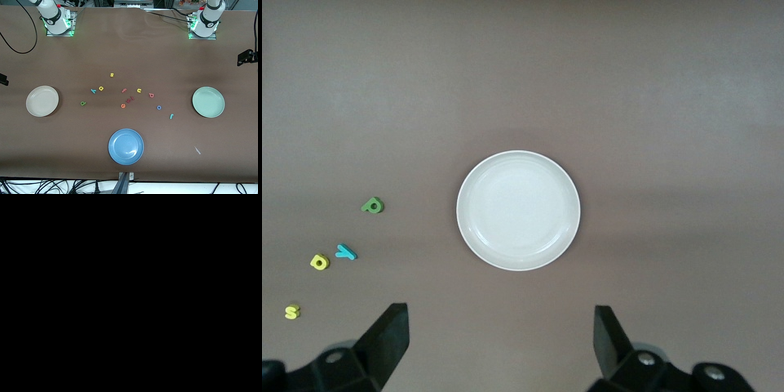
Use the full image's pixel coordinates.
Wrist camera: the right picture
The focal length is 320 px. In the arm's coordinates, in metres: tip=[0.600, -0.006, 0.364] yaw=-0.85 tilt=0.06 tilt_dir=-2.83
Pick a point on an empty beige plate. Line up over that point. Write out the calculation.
Empty beige plate: pixel (518, 209)
Spot straight below the gripper: (521, 197)
Gap right in the image ≈ -0.004 m
Gap up in the image ≈ -0.022 m
Image right, in the arm's axes = (cos(yaw), sin(yaw)) = (cos(-0.85), sin(-0.85)) = (0.660, -0.751)
Image up, in the arm's axes = (-sin(yaw), cos(yaw)) = (0.751, 0.660)
Move = gap right × image right + gap up × image up = -0.004 × (0.660, -0.751) + (-0.022) × (0.751, 0.660) = (-0.019, -0.012) m
Goal = tip + move = (0.600, -0.006) + (-0.019, -0.012) = (0.581, -0.018) m
Length of the move = √((-0.019)² + (-0.012)²) = 0.022 m
Lined up already (within 0.02 m)? 0.022 ≥ 0.02, so no
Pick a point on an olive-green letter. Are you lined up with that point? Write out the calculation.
Olive-green letter: pixel (373, 205)
Spot straight below the gripper: (521, 197)
Gap right in the image ≈ -0.250 m
Gap up in the image ≈ -0.012 m
Image right, in the arm's axes = (cos(yaw), sin(yaw)) = (cos(-0.85), sin(-0.85)) = (0.660, -0.751)
Image up, in the arm's axes = (-sin(yaw), cos(yaw)) = (0.751, 0.660)
Move = gap right × image right + gap up × image up = -0.250 × (0.660, -0.751) + (-0.012) × (0.751, 0.660) = (-0.174, 0.180) m
Goal = tip + move = (0.600, -0.006) + (-0.174, 0.180) = (0.426, 0.174) m
Length of the move = √((-0.174)² + 0.180²) = 0.250 m
Lined up (within 0.02 m)? 0.250 ≥ 0.02, so no
